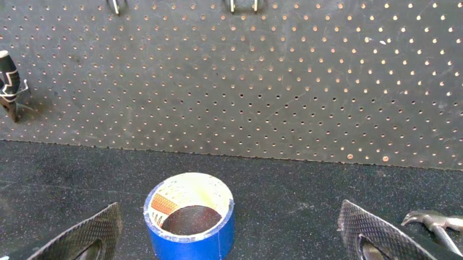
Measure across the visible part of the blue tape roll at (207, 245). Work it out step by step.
Physical span: about 8.5 cm
Edge pixels: (144, 216), (233, 216)
Apparent span = 233 - 144 = 89 px
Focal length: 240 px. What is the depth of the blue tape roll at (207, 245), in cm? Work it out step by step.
Distance = focal length * physical span / apparent span = 240 * 8.5 / 89 = 22.9 cm
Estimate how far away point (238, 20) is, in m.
0.294
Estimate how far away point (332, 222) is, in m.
0.271
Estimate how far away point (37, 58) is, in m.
0.356
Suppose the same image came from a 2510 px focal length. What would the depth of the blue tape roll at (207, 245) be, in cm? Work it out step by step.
Distance = focal length * physical span / apparent span = 2510 * 8.5 / 89 = 239.7 cm
